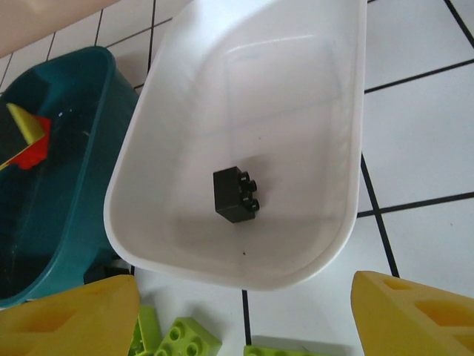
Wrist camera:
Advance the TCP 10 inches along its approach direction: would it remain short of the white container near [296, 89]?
No
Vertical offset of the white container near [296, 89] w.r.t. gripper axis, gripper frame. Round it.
Up by 1 inch
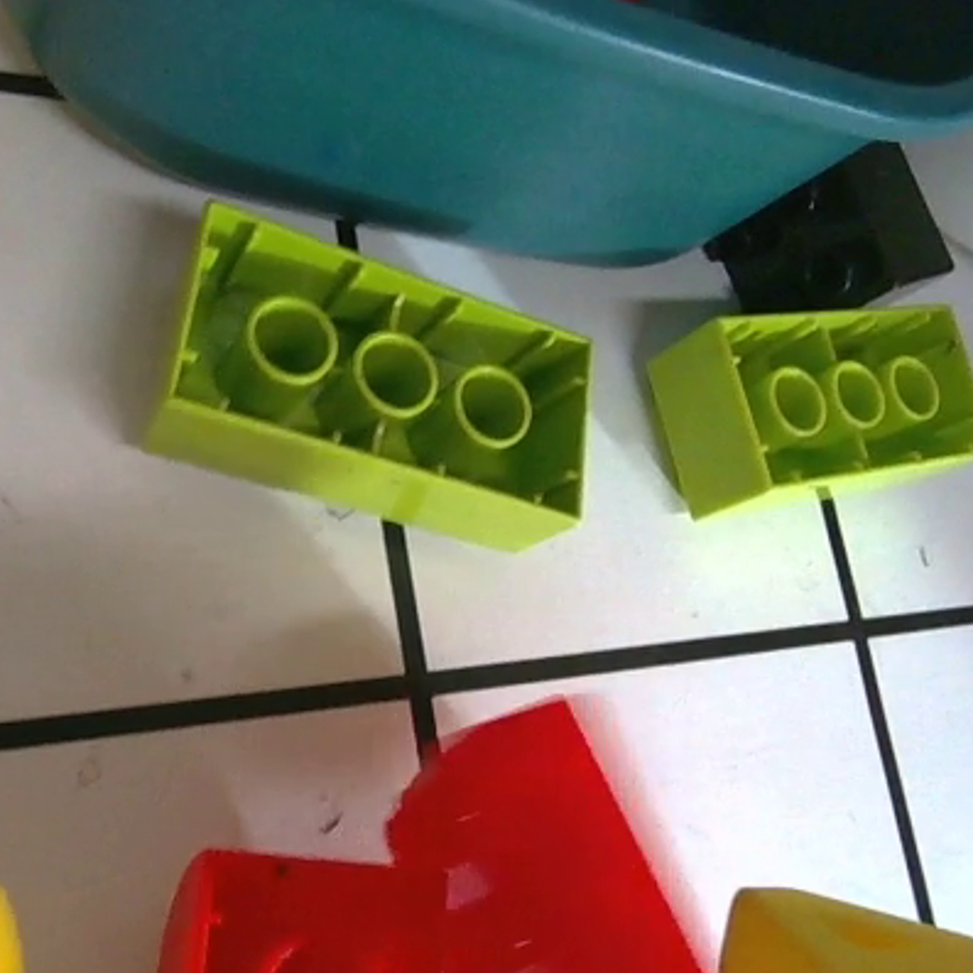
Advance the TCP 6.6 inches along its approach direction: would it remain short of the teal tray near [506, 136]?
No
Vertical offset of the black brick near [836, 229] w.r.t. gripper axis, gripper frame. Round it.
Up by 2 inches
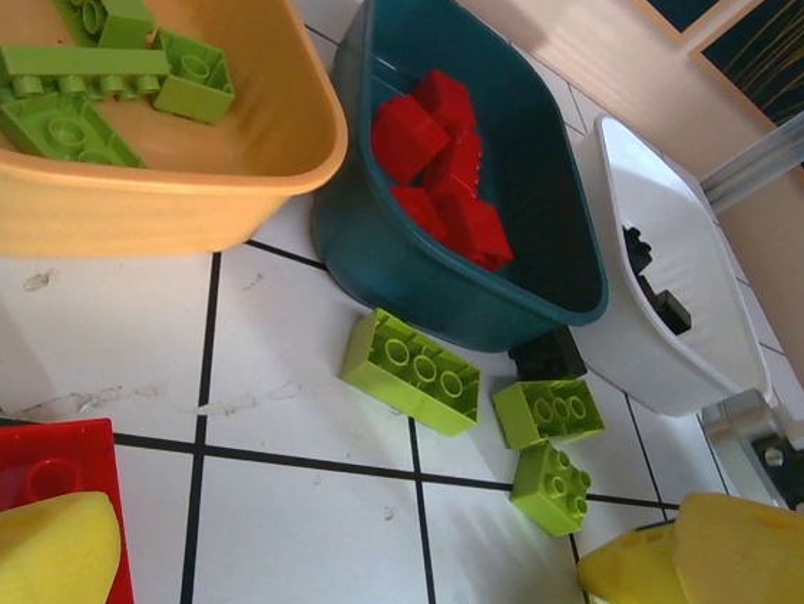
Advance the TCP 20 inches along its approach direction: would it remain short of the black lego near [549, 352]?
No
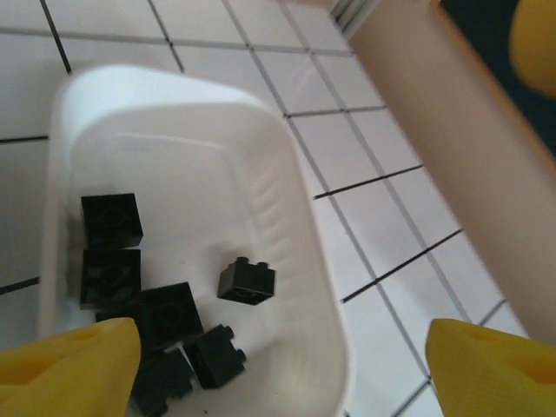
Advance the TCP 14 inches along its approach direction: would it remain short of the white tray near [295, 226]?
No
